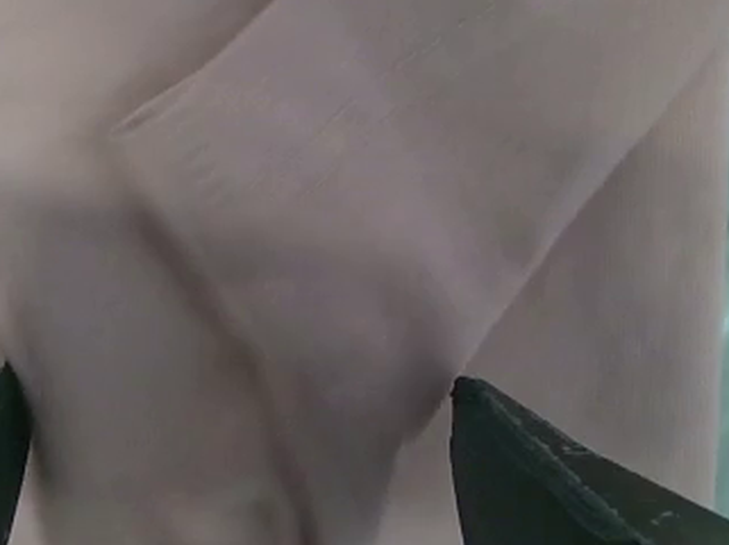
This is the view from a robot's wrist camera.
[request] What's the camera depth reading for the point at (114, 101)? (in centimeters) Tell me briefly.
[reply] I'd estimate 13.2 cm.
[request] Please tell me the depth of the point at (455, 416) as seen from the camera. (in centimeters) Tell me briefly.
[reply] It's roughly 15.2 cm from the lens.
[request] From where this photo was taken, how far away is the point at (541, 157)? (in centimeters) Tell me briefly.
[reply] Roughly 14.6 cm from the viewpoint.
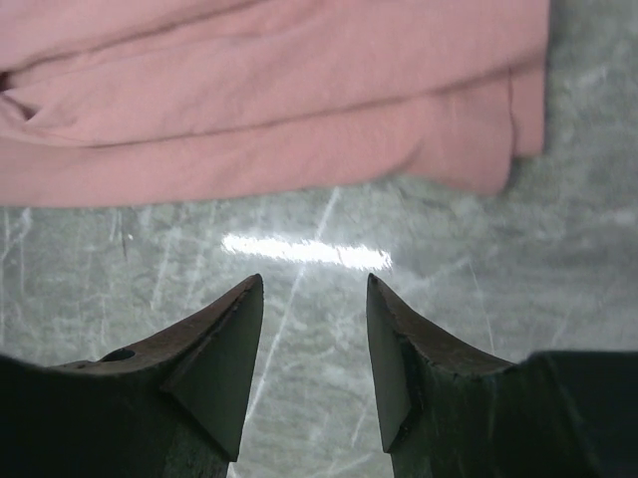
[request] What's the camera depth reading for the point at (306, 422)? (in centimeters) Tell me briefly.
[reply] I'd estimate 28.1 cm.
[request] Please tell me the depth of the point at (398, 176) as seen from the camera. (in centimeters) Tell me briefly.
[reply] It's roughly 21.6 cm from the lens.
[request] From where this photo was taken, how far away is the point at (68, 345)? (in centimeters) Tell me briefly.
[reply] Roughly 36.4 cm from the viewpoint.
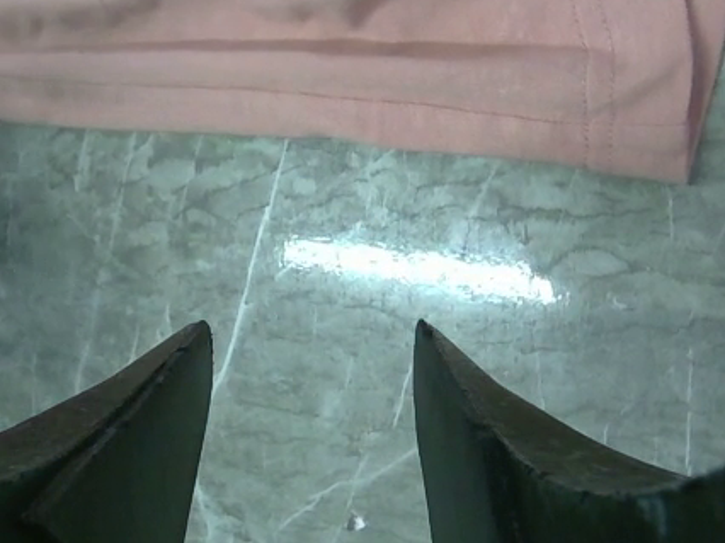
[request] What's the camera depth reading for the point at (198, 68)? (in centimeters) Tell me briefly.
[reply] I'd estimate 25.4 cm.
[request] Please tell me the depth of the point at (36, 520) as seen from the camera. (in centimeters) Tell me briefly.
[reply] It's roughly 6.3 cm from the lens.
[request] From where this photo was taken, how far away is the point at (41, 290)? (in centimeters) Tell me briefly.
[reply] Roughly 34.0 cm from the viewpoint.
